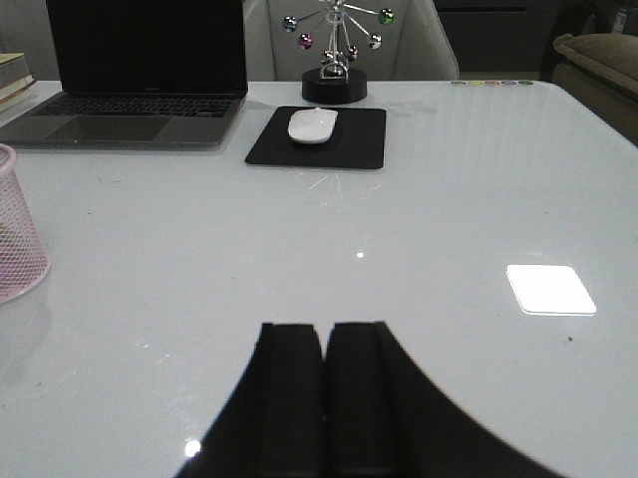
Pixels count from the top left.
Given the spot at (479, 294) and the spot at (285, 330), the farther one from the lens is the spot at (479, 294).
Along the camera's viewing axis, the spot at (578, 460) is 10.2 in out.
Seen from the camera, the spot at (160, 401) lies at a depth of 11.6 in.
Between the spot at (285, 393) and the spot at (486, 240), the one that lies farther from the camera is the spot at (486, 240).
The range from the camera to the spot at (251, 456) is 2.9 in.
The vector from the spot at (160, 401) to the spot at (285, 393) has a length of 9.3 in.
